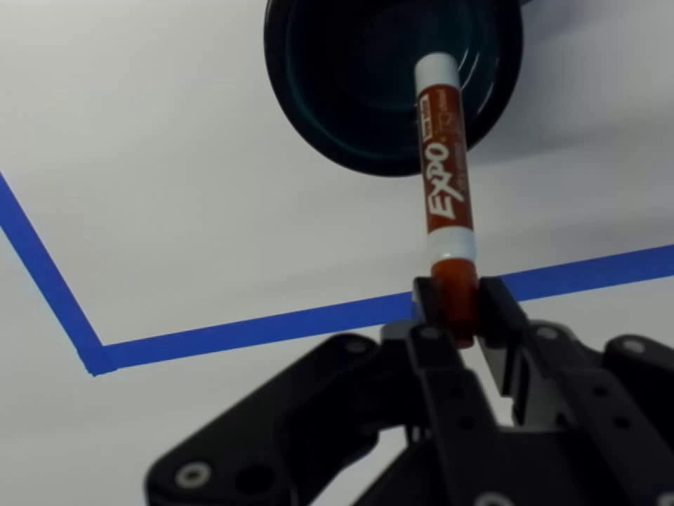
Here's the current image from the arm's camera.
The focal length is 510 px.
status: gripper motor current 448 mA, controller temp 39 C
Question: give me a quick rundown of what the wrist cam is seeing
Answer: A black gripper is holding an Expo marker by one end, with the other end over a dark round container. They're above a white surface with strips of blue tape that meet at a corner.

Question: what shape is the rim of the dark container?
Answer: It's round.

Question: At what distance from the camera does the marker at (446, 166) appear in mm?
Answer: 187 mm.

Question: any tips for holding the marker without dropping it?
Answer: Grip it firmly, but don't crush it.

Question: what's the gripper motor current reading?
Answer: 448 mA

